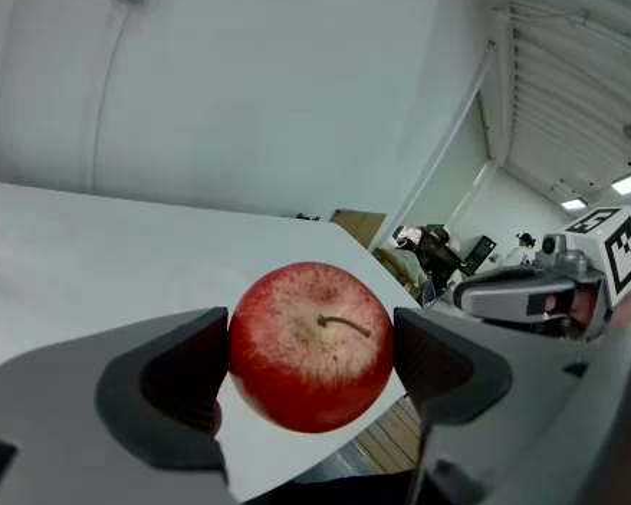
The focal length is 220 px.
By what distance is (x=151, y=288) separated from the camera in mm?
312

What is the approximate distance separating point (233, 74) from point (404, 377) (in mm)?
636

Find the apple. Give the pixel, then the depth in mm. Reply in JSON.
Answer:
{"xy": [312, 344], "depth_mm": 78}

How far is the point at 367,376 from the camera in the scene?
77 mm

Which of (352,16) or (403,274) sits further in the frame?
(403,274)

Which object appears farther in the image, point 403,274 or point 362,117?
point 403,274

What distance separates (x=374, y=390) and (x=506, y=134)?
14.586 ft

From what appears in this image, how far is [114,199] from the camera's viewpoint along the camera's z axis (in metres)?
0.386

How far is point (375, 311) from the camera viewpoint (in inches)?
3.63

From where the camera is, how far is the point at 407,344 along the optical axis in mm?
80

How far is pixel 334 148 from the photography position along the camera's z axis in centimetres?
80.2

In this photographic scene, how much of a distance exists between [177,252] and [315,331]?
0.415m

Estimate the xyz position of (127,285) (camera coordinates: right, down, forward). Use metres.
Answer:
(-0.301, 0.066, 0.289)

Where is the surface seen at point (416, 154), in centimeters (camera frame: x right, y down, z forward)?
(69.1, -64.3, 128.3)

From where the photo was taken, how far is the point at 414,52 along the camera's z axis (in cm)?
65.9

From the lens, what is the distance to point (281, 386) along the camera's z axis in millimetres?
72

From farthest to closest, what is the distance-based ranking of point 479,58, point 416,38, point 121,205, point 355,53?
1. point 479,58
2. point 416,38
3. point 355,53
4. point 121,205

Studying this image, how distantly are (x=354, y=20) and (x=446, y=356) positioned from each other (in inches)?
33.48
